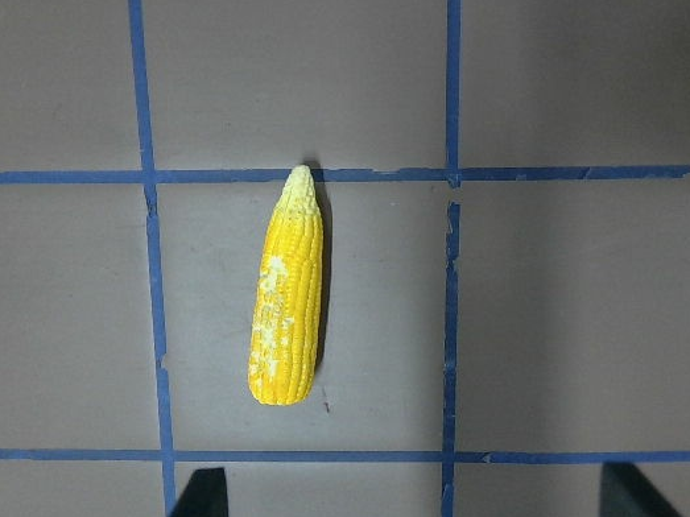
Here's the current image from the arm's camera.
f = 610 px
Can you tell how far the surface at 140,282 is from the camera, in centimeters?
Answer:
I'd say 50.0 centimeters.
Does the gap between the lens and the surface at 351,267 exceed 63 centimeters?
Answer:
No.
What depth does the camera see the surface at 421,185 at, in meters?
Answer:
0.473 meters from the camera.
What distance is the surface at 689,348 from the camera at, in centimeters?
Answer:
It's 48.5 centimeters away.
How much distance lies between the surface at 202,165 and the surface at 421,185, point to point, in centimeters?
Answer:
Estimated: 17.1 centimeters.
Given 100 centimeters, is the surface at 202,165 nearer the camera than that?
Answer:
Yes.
